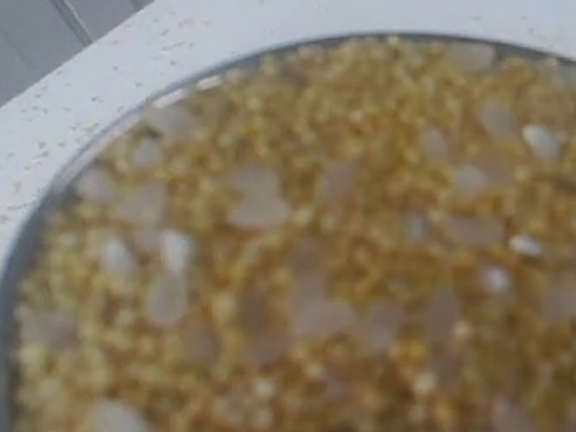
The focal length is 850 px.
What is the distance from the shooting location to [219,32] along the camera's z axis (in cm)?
40.6

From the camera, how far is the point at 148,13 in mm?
434

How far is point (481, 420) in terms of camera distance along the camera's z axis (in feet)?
0.23

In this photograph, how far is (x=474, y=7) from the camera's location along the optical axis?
35.7cm

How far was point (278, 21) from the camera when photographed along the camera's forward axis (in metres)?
0.40

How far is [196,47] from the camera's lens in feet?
1.33

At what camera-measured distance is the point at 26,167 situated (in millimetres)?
392

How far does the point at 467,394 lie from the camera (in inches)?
2.78
